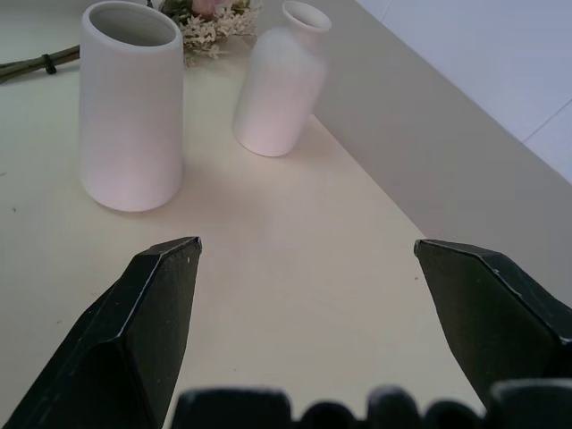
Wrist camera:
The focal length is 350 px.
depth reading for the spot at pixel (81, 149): 0.273 meters.
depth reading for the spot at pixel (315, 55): 0.335 meters.
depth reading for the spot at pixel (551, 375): 0.060 meters.
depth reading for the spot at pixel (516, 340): 0.066 meters.
